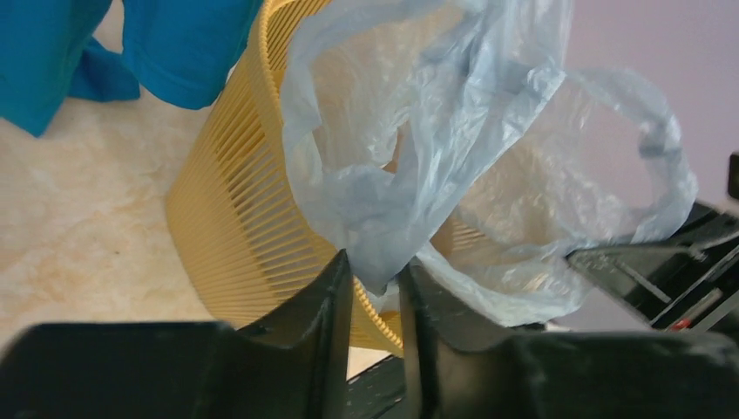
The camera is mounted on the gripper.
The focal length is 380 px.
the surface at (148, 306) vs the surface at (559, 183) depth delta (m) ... 0.077
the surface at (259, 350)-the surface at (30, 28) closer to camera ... surface at (259, 350)
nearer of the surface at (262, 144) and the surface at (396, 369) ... surface at (262, 144)
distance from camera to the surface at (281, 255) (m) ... 0.229
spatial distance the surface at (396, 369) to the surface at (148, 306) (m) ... 0.344
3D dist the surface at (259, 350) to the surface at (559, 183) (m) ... 0.304
